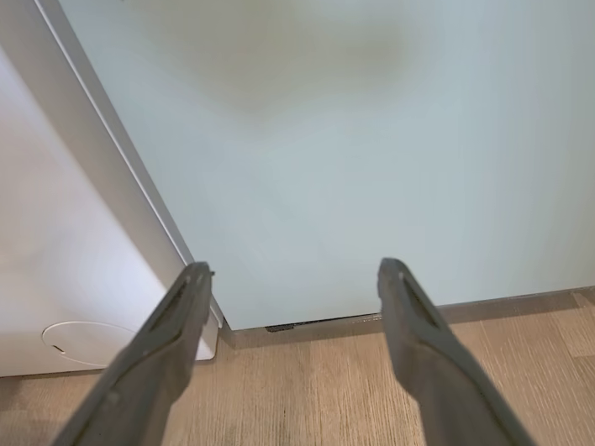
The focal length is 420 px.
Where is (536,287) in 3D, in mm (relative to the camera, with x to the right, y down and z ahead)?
(238, 65, 416)

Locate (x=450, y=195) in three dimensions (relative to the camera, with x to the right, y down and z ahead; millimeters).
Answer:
(113, -20, 306)

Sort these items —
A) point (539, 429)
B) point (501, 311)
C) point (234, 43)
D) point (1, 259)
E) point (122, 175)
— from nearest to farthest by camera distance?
point (234, 43) < point (122, 175) < point (1, 259) < point (539, 429) < point (501, 311)

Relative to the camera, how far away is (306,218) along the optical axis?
31.3cm

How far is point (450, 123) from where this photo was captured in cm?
25.7

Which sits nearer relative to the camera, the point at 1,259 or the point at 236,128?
the point at 236,128

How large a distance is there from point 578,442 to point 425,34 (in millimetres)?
420

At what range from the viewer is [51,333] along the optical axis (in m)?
0.419

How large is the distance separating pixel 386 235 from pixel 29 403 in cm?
48.5

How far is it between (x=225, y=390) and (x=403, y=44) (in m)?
0.419

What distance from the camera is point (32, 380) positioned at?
20.57 inches

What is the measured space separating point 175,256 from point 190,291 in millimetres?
283

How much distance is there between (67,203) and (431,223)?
26.9 centimetres

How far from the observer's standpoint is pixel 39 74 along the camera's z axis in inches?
8.44

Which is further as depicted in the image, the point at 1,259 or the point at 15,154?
the point at 1,259

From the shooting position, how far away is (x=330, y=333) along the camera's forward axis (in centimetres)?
51.8

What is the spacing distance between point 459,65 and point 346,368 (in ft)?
1.197

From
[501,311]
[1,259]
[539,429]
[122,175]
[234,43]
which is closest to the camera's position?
[234,43]

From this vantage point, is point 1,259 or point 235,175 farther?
point 1,259

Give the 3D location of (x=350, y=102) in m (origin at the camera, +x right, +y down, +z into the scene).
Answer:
(0.031, -0.071, 0.241)

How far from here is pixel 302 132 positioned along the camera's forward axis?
0.833 feet

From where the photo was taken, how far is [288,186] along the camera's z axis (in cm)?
28.8

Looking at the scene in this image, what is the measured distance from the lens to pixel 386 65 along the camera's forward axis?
8.86 inches
